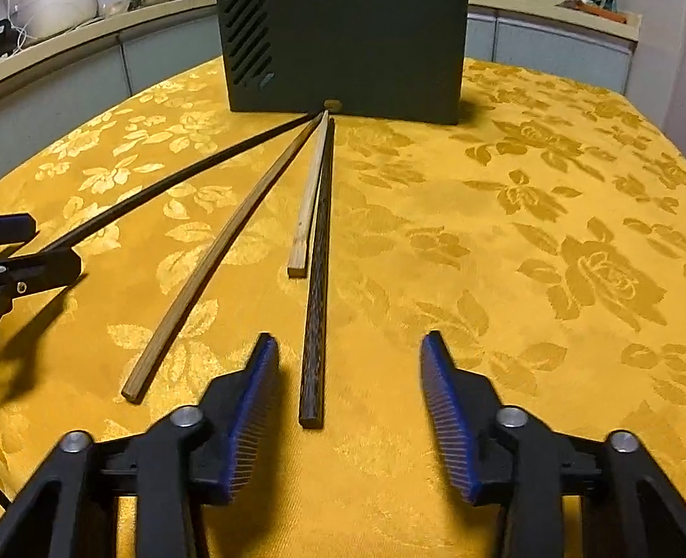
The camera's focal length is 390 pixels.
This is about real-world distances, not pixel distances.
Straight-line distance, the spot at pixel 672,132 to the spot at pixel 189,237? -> My estimate is 89.5 cm.
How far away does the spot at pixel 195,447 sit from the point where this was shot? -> The depth is 7.2 cm.
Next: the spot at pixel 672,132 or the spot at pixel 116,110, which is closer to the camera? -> Looks like the spot at pixel 116,110.
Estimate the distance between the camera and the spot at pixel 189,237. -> It's roughly 19.2 cm from the lens.
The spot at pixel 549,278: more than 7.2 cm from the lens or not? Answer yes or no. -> yes
